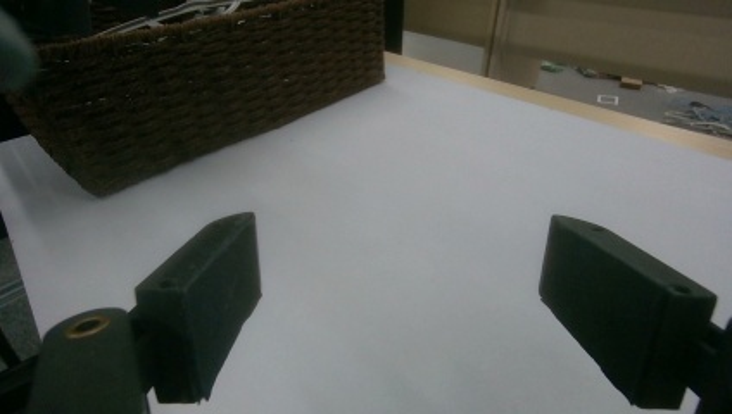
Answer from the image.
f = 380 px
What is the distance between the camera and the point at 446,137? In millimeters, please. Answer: The depth is 399 millimeters.
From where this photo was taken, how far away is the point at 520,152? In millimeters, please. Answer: Close to 369 millimeters.
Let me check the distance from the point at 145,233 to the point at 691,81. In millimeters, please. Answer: I'd say 1778 millimeters.
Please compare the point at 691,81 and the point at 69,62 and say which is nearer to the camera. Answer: The point at 69,62, by the look of it.
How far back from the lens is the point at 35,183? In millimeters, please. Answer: I'd estimate 350 millimeters.
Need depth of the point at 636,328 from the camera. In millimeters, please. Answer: That's 71 millimeters.
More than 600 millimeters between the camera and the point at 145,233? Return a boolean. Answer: False
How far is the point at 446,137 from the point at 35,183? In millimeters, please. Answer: Around 402 millimeters, point to point.
